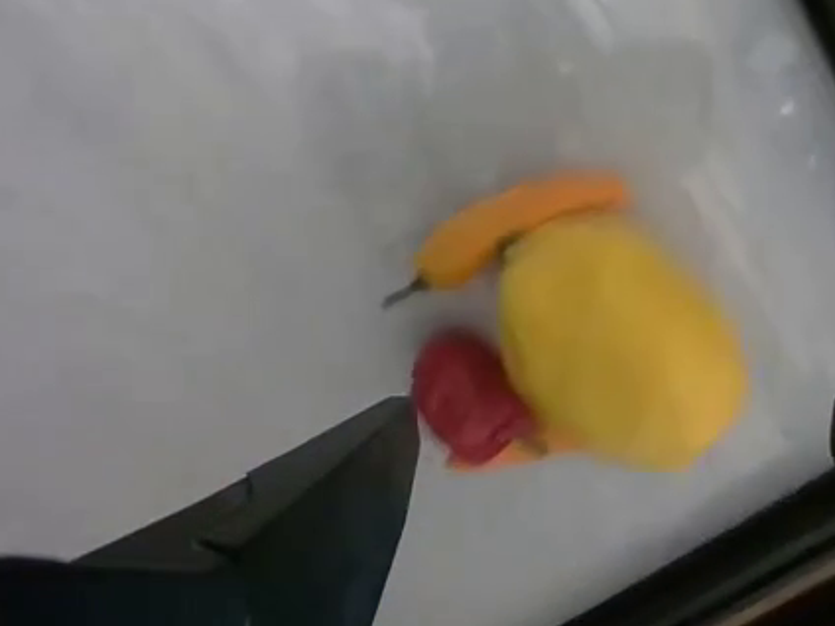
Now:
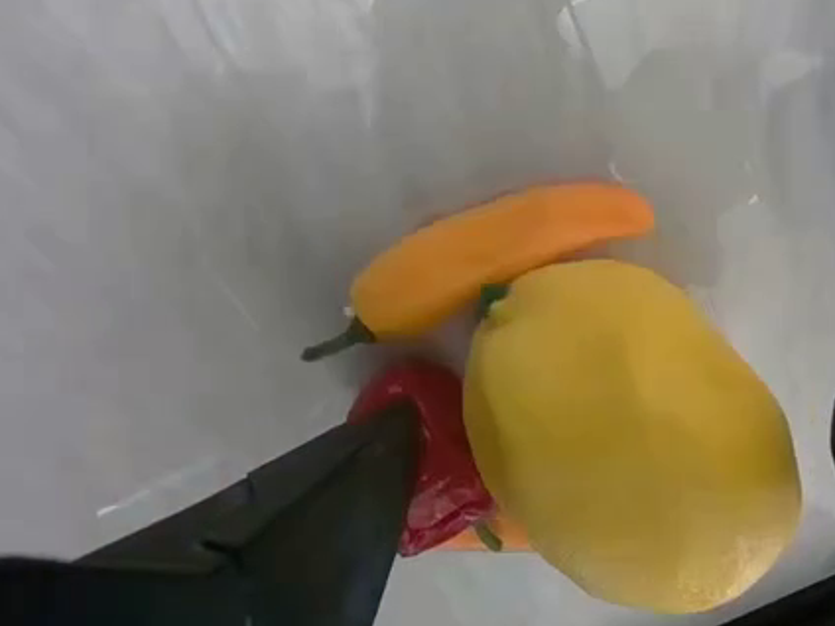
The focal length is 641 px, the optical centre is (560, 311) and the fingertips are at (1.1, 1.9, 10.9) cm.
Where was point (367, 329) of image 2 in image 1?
[426, 281]
